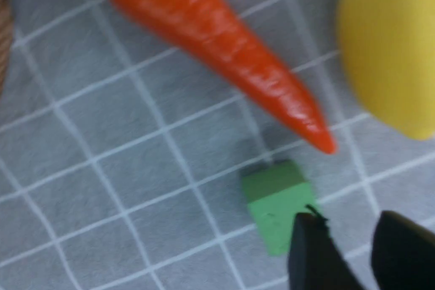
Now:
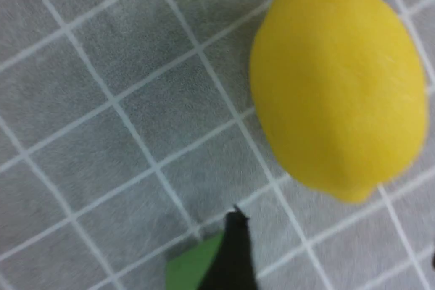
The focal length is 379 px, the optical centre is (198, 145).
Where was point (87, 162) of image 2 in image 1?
[182, 82]
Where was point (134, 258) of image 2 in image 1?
[211, 172]
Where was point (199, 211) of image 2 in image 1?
[271, 139]
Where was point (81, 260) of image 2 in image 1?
[167, 167]
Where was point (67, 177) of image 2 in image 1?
[164, 94]
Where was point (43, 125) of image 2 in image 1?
[149, 45]
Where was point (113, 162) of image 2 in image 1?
[204, 86]
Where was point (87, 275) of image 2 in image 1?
[170, 180]
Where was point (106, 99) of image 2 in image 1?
hidden
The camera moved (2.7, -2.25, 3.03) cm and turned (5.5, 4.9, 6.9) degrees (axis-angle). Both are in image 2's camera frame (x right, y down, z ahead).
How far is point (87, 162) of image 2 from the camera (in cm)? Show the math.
Same point in image 1: (182, 82)
Lens distortion: small
Corrected for the turn = (182, 82) rotated by (-5.5, -4.9, -6.9) degrees = (144, 123)
Disparity in x = 144 - 87 = 57 px
Pixels from centre = 144 - 198 = -54 px
Depth = (focal length · move right - pixels from centre · move ahead) / disparity = (379 · 2.7 - (-54) · 3.03) / 57 = (1023.3 - (-163.62)) / 57 = 1186.92 / 57 = 20.8 cm
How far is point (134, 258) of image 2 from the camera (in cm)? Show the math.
Same point in image 1: (211, 172)
Lens distortion: small
Corrected for the turn = (211, 172) rotated by (-5.5, -4.9, -6.9) degrees = (184, 209)
Disparity in x = 184 - 134 = 50 px
Pixels from centre = 184 - 198 = -14 px
Depth = (focal length · move right - pixels from centre · move ahead) / disparity = (379 · 2.7 - (-14) · 3.03) / 50 = (1023.3 - (-42.42)) / 50 = 1065.72 / 50 = 21.3 cm
